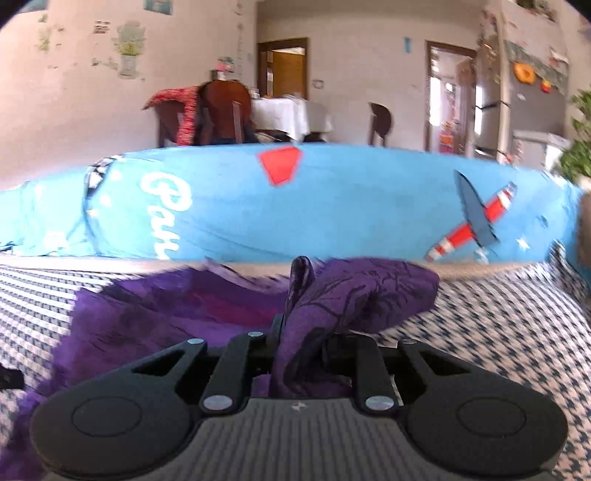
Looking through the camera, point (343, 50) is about 306.9 cm away.
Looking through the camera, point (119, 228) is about 37.6 cm away.
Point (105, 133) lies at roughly 124.0 cm from the camera.
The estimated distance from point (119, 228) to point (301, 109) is 157.7 cm.
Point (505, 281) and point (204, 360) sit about 42.6 cm from each other.
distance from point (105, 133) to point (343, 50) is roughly 337.6 cm
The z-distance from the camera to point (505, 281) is 33.0 cm.
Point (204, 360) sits 7.8 cm from the camera.
